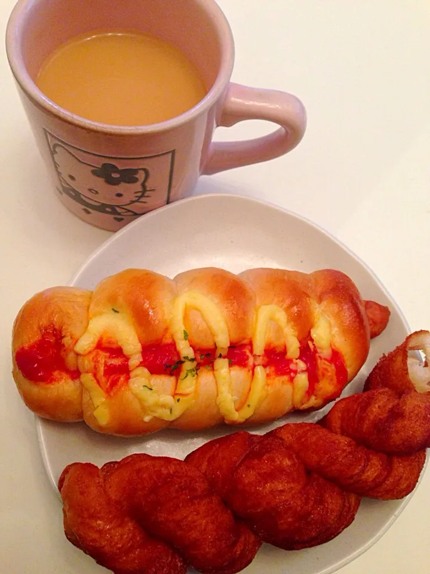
longest extent of the bread roll at [189, 348] = 0.16 meters
true width of the mug handle at [257, 110] = 0.04 meters
dist the mug handle at [257, 110] to the bread roll at [189, 348] = 0.10 meters
the bread roll at [189, 348] - width = 0.07 meters
